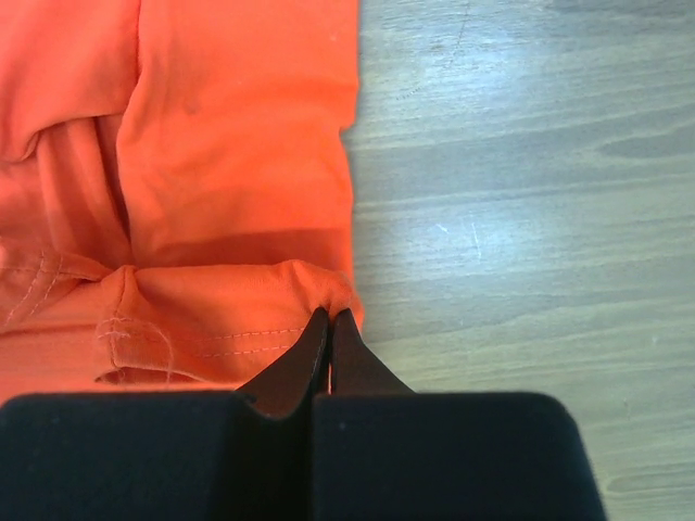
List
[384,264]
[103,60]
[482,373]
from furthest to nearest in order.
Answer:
1. [482,373]
2. [384,264]
3. [103,60]

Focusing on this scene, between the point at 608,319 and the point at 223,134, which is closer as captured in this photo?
the point at 223,134

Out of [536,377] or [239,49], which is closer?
[239,49]

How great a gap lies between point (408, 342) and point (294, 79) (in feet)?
0.451

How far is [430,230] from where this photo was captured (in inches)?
7.91

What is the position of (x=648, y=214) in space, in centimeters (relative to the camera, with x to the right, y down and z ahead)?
(14.0, -2.3, 19.9)

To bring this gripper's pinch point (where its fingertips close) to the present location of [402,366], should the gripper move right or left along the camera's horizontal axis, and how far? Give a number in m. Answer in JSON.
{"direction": "right", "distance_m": 0.034}

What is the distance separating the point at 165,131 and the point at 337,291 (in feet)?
0.311

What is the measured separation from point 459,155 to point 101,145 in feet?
0.502

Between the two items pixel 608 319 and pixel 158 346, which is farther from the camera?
pixel 608 319

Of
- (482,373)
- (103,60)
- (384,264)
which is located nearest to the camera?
(103,60)

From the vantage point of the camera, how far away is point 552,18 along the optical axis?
0.552 feet

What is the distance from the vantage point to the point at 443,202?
0.196 m

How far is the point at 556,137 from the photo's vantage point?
185 mm

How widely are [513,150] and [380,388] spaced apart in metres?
0.145

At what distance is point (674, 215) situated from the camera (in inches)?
7.83

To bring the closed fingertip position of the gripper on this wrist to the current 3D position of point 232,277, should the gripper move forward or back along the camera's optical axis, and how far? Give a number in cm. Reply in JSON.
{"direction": "forward", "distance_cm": 2.6}

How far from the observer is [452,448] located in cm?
3.2

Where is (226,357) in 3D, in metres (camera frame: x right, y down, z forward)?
(-0.052, 0.040, 0.180)

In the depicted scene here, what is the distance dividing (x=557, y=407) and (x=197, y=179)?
17.2 centimetres

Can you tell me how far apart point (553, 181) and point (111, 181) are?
195 mm

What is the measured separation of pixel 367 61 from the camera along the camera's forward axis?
17.4cm

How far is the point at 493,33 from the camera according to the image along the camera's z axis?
0.557ft

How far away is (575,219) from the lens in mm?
199

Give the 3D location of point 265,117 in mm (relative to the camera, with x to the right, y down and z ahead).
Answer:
(-34, -59, 173)

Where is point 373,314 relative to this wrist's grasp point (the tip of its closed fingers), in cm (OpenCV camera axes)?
(1.7, 0.6, 6.8)

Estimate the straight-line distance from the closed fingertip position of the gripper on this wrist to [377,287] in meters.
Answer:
0.066
